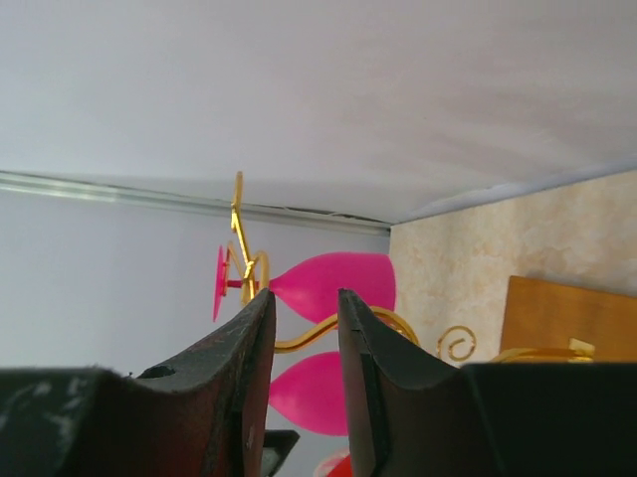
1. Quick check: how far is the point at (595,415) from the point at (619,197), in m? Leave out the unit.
0.408
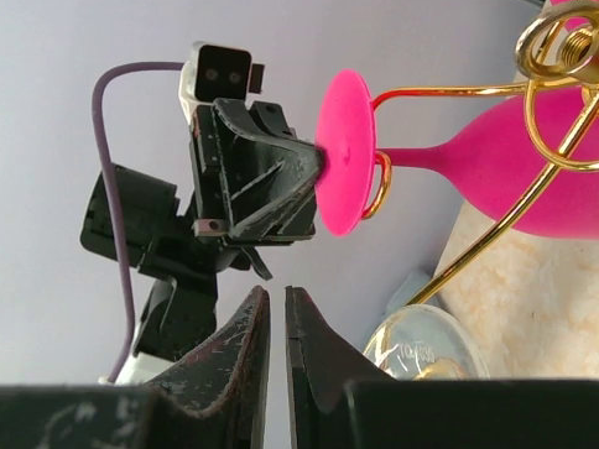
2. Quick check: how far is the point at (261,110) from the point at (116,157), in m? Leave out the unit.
0.407
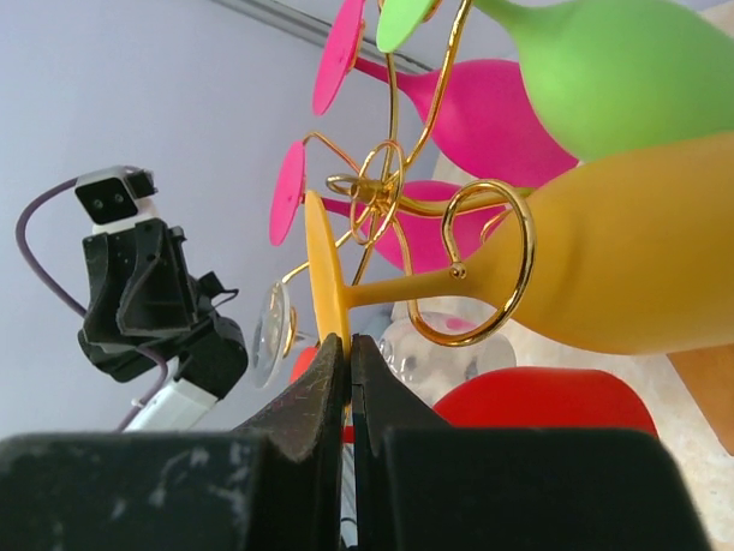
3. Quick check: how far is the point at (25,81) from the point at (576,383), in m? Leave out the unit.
0.812
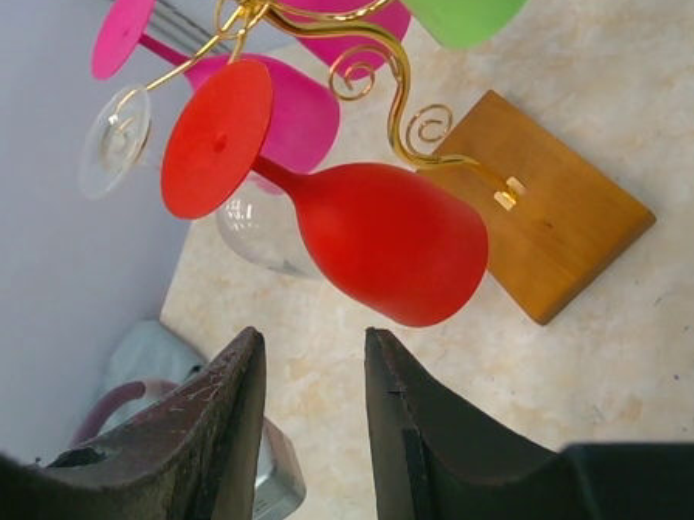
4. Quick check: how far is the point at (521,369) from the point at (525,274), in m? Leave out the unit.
0.078
